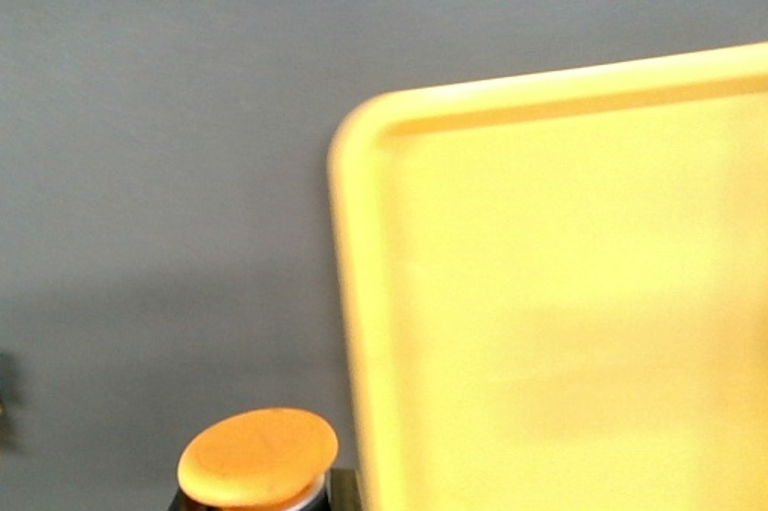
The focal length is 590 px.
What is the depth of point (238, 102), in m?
0.326
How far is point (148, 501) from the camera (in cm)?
41.8
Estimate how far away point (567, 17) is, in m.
0.300
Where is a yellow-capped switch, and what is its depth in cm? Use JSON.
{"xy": [259, 460], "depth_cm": 14.1}
